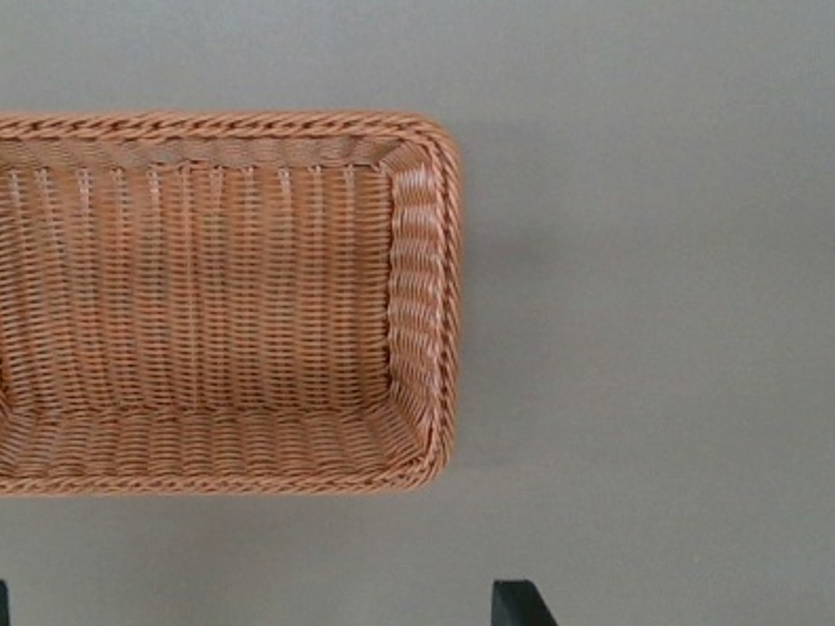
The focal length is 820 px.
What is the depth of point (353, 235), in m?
0.55
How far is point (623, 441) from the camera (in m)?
0.59
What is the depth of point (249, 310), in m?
0.56
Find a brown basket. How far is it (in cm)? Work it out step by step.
Location: (154, 302)
Endpoints: (170, 113), (172, 491)
Apparent size = sqrt((172 - 170)**2 + (491 - 113)**2) = 378 px
True size ~ 23.9 cm
Distance from the camera = focal length * true size / apparent size = 820 * 23.9 / 378 = 51.8 cm
